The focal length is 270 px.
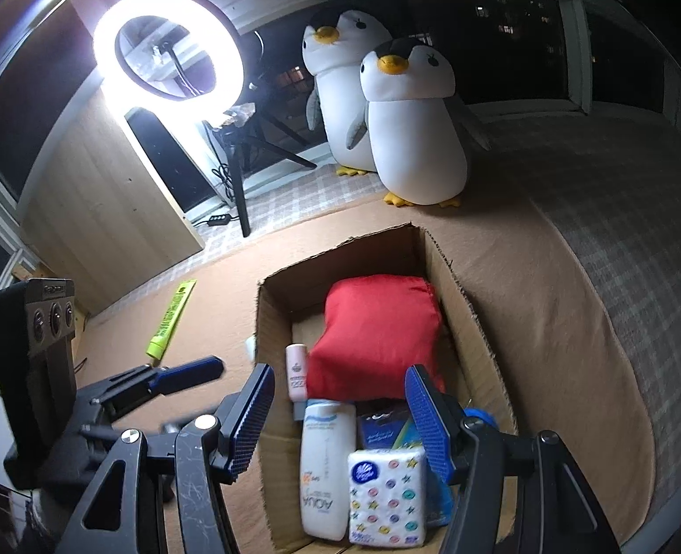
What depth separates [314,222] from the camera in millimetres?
405

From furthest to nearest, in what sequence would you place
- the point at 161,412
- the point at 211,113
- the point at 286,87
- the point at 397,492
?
1. the point at 286,87
2. the point at 211,113
3. the point at 161,412
4. the point at 397,492

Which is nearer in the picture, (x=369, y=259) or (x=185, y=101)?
(x=369, y=259)

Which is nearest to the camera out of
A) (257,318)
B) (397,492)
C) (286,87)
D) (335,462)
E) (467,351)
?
(397,492)

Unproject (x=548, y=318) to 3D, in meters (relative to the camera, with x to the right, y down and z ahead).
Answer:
(0.201, 0.035, 0.205)

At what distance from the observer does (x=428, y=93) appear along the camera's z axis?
0.728 feet

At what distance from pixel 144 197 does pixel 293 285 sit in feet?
1.269

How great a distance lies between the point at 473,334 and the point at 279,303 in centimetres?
19.9

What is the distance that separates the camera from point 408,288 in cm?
23.3

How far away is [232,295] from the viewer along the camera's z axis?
37.7cm

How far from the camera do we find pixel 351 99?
325 mm

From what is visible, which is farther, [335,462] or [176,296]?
[176,296]

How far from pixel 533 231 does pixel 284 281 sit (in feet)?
0.973

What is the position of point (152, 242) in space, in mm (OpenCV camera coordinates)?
(-394, -82, 473)

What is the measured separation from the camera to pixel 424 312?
0.701 feet

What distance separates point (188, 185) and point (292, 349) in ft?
1.699

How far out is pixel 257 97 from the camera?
41.2 cm

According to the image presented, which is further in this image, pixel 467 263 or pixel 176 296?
pixel 176 296

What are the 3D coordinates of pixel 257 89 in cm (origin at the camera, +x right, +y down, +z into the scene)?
(-15.3, -35.8, 40.9)

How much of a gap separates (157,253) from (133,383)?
45.5 centimetres

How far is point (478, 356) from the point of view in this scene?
0.173m

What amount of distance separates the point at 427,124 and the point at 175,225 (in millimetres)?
465

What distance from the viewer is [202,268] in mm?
453
